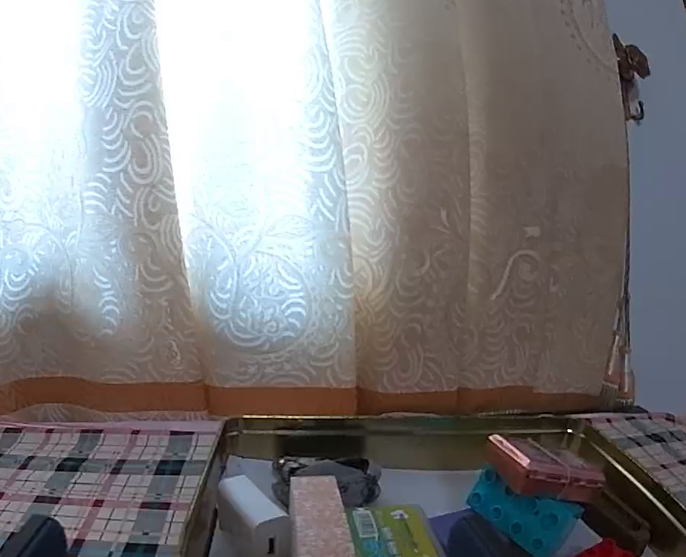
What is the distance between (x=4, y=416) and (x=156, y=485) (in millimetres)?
220

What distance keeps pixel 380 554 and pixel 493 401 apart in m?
0.31

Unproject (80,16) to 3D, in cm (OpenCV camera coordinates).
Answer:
(-21.4, -25.8, 32.3)

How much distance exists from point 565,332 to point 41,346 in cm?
55.7

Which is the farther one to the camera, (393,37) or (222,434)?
(393,37)

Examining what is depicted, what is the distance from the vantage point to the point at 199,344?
0.41 metres

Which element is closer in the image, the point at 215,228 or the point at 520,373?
the point at 215,228

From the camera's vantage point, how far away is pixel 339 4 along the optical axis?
0.39 meters

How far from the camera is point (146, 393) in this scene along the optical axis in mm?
395

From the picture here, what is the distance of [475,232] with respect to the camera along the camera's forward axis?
1.394 ft

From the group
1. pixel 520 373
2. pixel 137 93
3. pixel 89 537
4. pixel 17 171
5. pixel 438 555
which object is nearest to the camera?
pixel 438 555

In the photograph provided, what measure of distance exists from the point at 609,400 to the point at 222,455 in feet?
1.63

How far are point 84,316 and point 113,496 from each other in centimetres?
18.7

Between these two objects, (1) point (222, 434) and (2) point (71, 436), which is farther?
(2) point (71, 436)

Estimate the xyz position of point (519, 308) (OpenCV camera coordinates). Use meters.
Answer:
(0.180, 0.022, 0.447)

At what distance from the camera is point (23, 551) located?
0.06m

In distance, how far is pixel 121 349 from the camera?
14.98 inches

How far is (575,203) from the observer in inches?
17.26

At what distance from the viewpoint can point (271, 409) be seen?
41.9cm

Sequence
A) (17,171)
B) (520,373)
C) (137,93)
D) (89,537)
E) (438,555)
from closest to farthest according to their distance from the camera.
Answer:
(438,555), (89,537), (137,93), (17,171), (520,373)

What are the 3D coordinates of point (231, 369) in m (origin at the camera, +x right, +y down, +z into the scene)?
(-0.103, 0.083, 0.409)

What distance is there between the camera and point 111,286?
36.8 cm

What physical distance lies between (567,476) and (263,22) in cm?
40.3
